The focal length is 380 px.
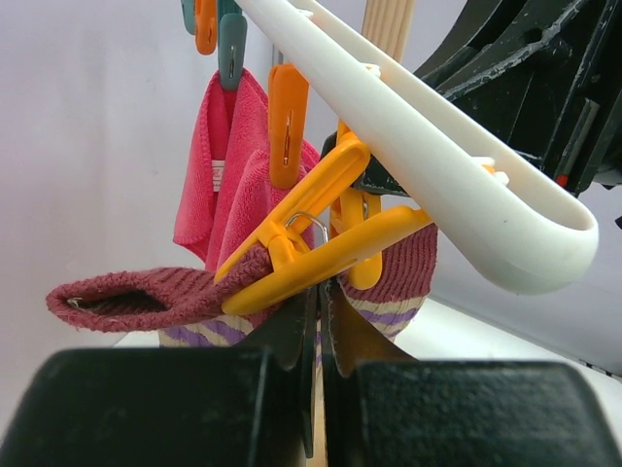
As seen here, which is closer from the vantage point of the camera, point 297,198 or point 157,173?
point 297,198

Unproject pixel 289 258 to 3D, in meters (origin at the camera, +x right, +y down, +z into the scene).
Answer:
(-0.008, 0.007, 0.108)

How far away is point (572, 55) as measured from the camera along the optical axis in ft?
0.436

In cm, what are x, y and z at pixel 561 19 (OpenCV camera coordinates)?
(8.3, -7.2, 12.6)

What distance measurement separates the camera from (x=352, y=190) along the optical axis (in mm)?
132

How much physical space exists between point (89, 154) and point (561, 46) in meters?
0.420

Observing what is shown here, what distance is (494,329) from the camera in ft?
2.138

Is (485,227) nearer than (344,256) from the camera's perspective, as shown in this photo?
Yes

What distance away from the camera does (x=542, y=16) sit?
130mm

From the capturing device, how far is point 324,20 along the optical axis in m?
0.138

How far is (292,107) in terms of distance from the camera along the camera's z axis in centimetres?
16.8

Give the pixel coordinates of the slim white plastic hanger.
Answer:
[428,146]

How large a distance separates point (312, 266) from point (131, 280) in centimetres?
7.0

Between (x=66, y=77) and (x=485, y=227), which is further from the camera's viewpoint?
(x=66, y=77)

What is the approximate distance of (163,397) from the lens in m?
0.032

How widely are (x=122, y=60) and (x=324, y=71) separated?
1.228ft

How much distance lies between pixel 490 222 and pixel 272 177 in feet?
0.441

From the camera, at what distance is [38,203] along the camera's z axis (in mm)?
369
